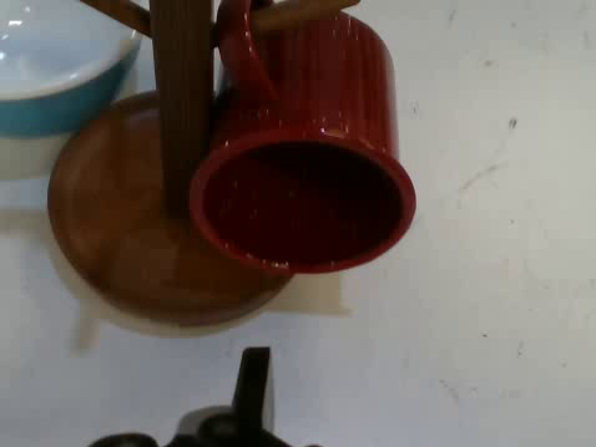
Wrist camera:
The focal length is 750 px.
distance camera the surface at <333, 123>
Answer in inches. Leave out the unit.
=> 11.9
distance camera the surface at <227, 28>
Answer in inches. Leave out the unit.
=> 11.6
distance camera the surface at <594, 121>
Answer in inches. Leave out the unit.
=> 19.4
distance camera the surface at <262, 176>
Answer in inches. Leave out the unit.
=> 15.6
